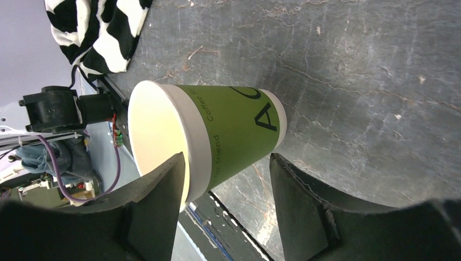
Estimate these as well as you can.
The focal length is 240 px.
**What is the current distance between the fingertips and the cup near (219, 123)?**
2.3 cm.

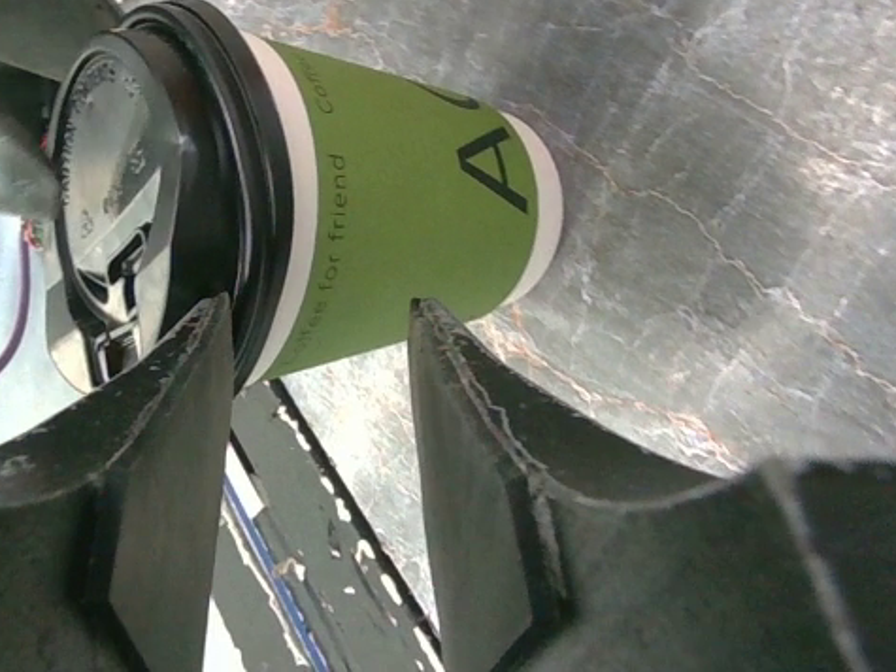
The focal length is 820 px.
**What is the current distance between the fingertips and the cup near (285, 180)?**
2.7 cm.

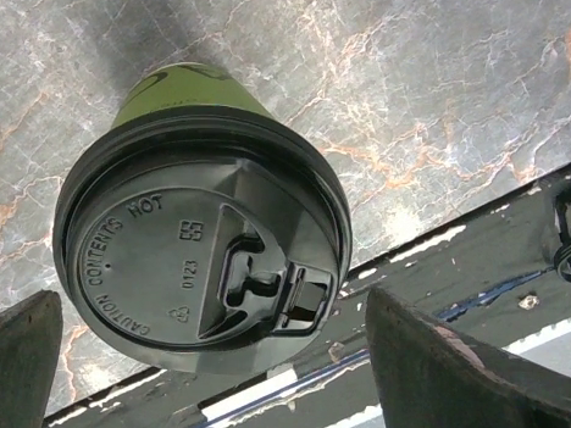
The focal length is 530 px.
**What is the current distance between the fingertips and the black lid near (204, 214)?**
2.6 cm.

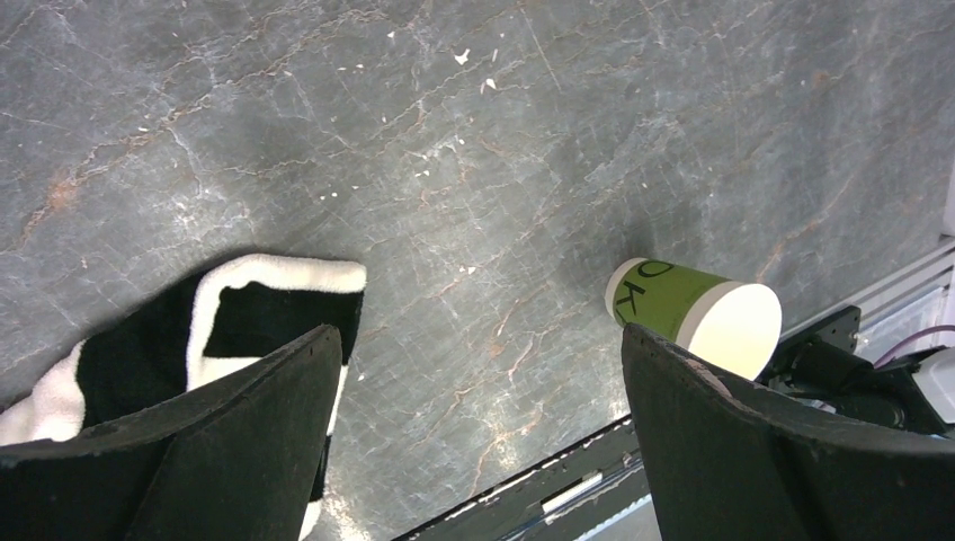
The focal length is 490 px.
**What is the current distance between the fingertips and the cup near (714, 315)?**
22.8 cm.

